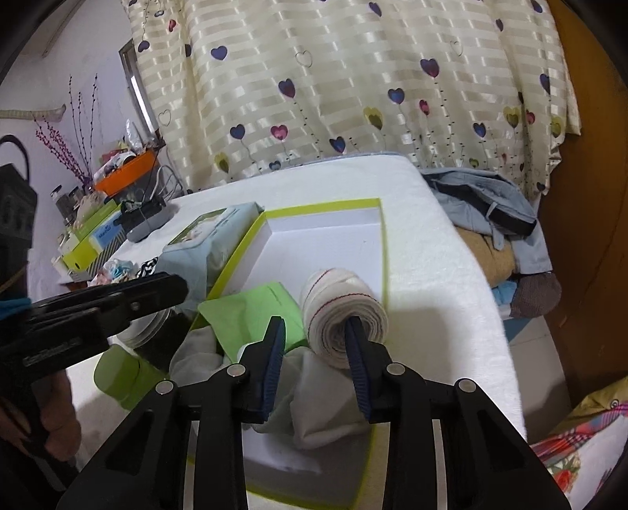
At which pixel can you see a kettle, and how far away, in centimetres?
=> kettle not visible
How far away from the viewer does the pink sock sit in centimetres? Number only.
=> not in the image
